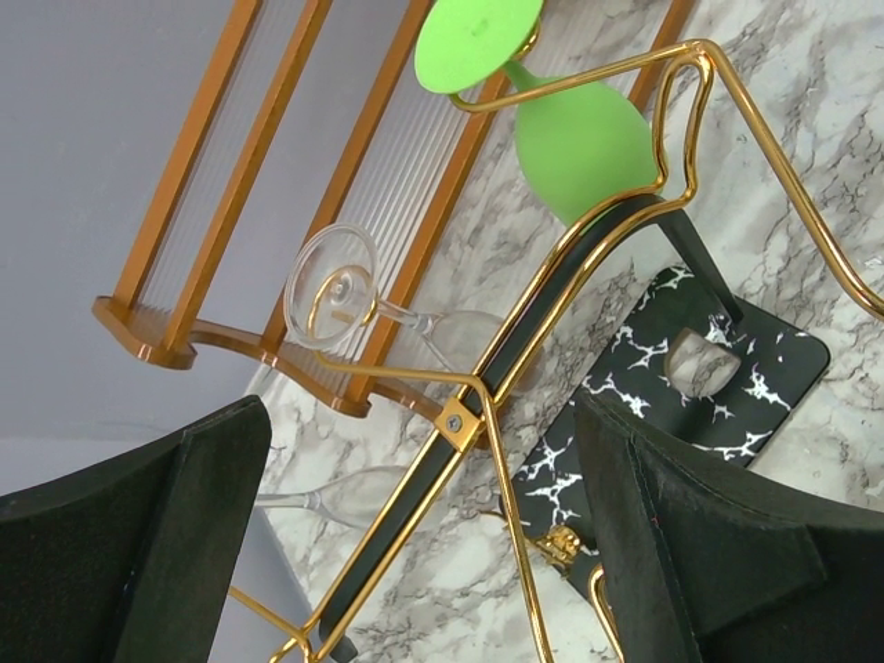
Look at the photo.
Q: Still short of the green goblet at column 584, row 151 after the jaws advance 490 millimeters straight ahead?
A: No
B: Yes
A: A: No
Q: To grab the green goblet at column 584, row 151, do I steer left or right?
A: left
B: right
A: B: right
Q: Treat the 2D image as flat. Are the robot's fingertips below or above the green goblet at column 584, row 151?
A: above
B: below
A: B: below
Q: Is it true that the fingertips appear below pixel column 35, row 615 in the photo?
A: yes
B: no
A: B: no
